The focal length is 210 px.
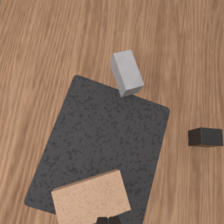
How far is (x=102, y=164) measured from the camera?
0.44 meters

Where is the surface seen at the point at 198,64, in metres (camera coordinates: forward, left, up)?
(0.536, -0.225, 0.122)

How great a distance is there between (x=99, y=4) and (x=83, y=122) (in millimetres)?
309

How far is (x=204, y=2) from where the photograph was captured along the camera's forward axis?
1.929 feet

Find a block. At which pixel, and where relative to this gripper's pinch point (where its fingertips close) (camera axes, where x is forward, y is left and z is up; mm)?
(126,73), offset (308, -33, 154)

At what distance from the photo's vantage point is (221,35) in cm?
57.2

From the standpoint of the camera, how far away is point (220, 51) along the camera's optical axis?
55.8cm

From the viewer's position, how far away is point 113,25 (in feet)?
1.71

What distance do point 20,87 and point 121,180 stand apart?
28.8 cm

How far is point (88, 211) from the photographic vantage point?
1.208 feet

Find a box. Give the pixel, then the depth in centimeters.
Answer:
(91, 199), 37.4 centimeters

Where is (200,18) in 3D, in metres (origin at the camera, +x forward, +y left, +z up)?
(0.573, -0.245, 0.259)

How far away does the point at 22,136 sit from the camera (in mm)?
423

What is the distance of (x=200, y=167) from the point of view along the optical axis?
1.550 ft

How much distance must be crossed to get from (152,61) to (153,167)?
0.26m
